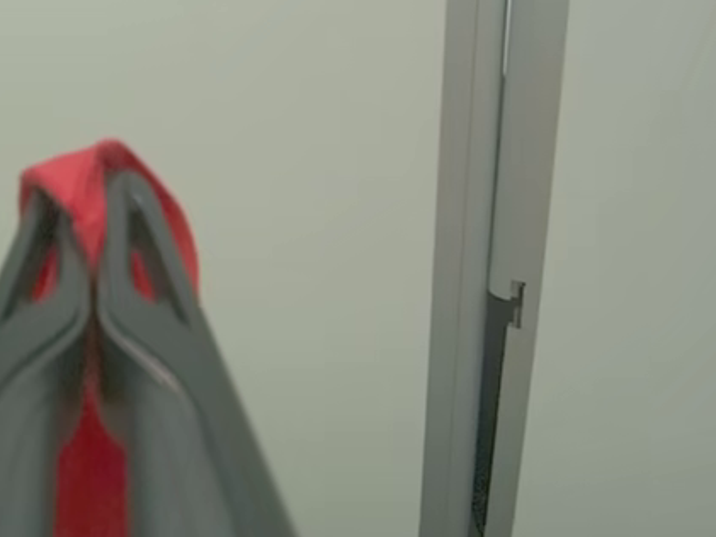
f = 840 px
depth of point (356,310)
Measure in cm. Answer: 65.0
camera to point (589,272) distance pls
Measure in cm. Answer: 59.2
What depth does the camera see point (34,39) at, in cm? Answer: 63.1
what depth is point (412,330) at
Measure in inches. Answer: 25.4
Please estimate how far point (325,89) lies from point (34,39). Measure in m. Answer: 0.247
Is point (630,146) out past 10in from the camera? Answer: yes
